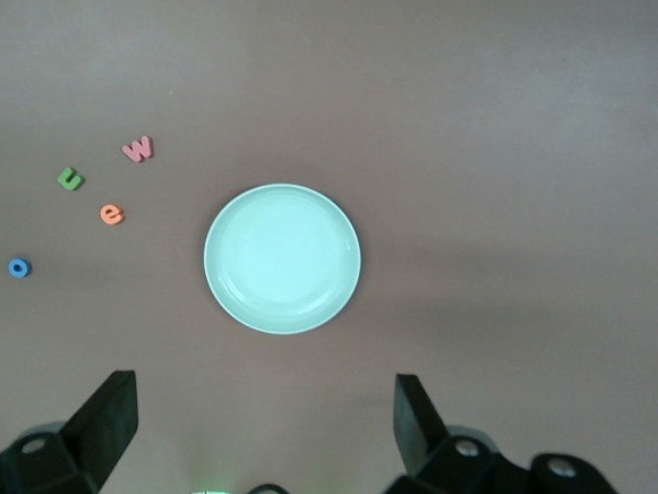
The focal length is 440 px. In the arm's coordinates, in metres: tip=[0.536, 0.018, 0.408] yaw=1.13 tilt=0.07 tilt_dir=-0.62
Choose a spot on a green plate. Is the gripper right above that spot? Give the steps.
Green plate: at (282, 258)
Where the gripper would land: (290, 211)
Offset right in the image: about -0.011 m
Offset up in the image: about -0.063 m
Image right, in the arm's axes = (cos(yaw), sin(yaw)) = (cos(1.13), sin(1.13)) = (0.427, 0.904)
Image up, in the arm's axes = (-sin(yaw), cos(yaw)) = (-0.904, 0.427)
Move = offset right * image right + offset up * image up = -0.011 * (0.427, 0.904) + (-0.063) * (-0.904, 0.427) = (0.052, -0.037) m
Goal = tip + move = (0.536, 0.018) + (0.052, -0.037) = (0.588, -0.019) m
Length of the move = sqrt(0.052^2 + (-0.037)^2) = 0.064 m
Lined up (within 0.02 m)? 0.064 >= 0.02, so no
